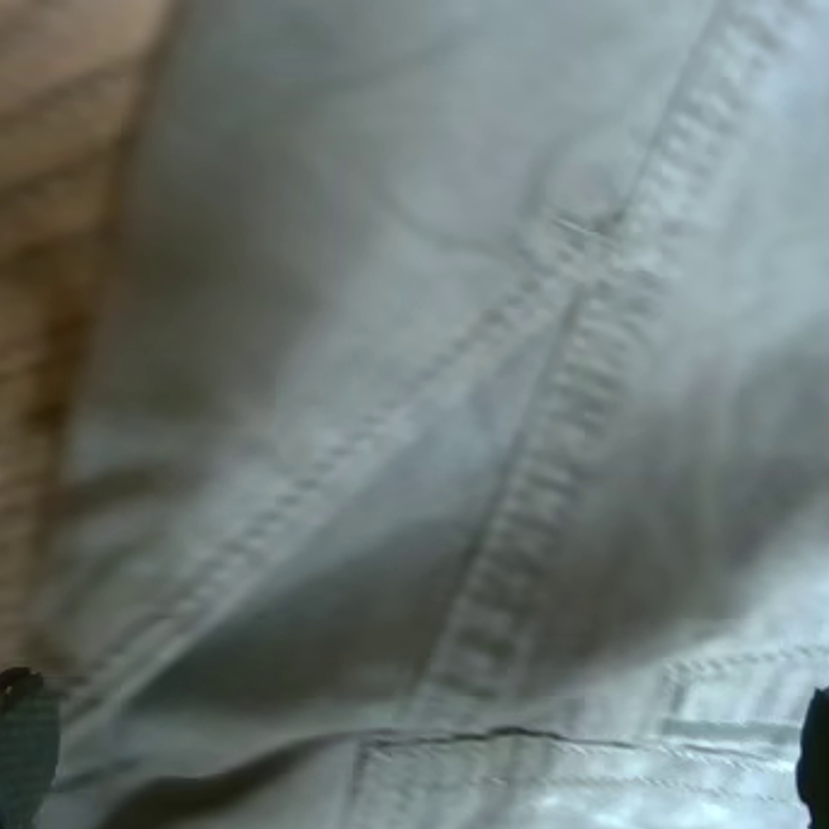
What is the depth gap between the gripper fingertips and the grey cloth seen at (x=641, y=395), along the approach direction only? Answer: The grey cloth seen at (x=641, y=395) is 0.061 meters ahead.
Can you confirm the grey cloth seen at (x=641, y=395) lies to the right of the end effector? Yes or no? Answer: Yes
